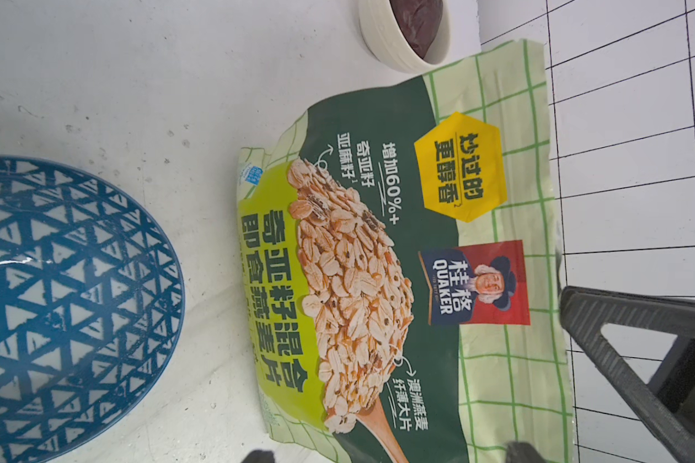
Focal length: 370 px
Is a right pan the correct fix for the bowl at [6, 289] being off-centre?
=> no
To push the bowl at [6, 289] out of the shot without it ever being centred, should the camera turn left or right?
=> right
